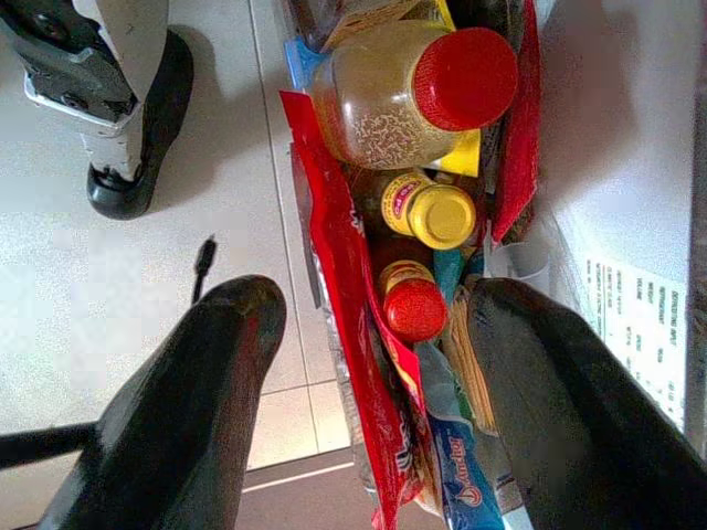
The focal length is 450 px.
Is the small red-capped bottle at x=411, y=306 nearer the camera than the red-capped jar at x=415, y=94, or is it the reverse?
the red-capped jar
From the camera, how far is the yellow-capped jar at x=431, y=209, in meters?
0.195 m
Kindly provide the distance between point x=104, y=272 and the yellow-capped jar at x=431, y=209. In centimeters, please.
52.1 cm
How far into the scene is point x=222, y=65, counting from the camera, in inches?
20.5 in
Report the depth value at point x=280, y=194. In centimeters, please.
58.2 cm
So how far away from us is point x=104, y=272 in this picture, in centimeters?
57.7 cm
